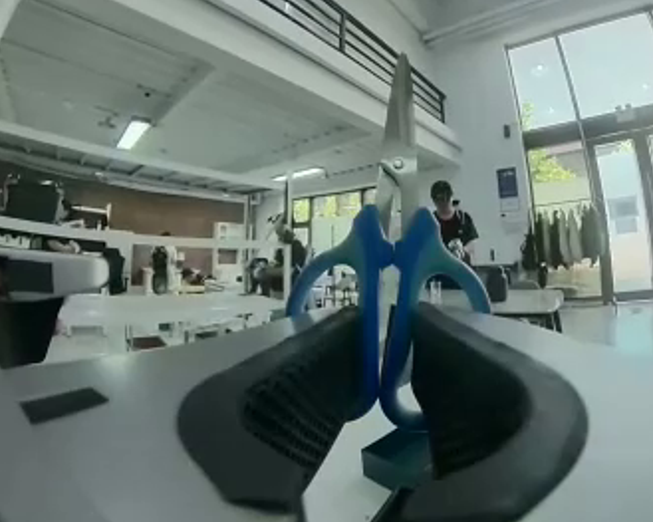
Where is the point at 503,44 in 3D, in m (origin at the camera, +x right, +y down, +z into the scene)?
(2.807, -3.352, 3.369)

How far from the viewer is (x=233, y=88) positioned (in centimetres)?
259.9

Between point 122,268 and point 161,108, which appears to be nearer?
point 161,108

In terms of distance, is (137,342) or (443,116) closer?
(137,342)

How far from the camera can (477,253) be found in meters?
4.111

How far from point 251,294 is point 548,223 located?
11.747ft

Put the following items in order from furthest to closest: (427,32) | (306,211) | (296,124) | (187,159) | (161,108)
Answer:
(306,211) → (187,159) → (427,32) → (296,124) → (161,108)

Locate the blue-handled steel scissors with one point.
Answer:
(368,292)

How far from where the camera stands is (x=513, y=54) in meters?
3.431

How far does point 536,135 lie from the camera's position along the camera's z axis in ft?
11.240

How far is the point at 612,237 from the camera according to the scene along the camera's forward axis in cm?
297.5

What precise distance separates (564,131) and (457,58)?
2.274 metres

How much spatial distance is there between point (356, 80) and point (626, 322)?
3856mm

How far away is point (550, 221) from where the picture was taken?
3.246m

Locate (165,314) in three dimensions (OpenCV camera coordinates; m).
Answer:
(-0.902, 0.336, 1.729)

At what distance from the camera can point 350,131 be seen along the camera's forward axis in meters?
3.416

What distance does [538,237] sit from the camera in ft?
10.970

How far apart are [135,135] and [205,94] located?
0.996 metres
